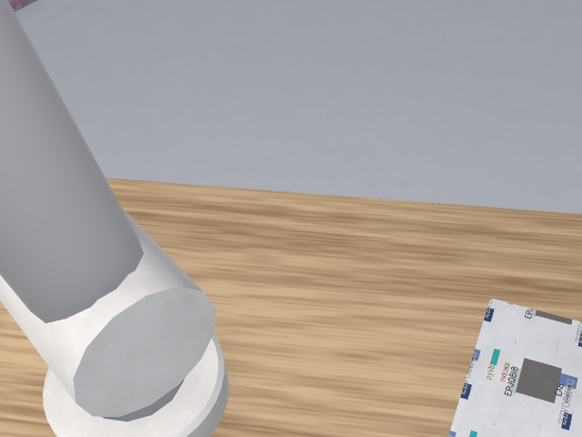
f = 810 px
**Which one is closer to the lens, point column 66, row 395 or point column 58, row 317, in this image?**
Point column 58, row 317 is closest.

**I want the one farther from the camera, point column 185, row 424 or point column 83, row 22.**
Point column 83, row 22 is further away.

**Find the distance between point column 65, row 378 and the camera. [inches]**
The camera is 20.0 inches from point column 65, row 378.

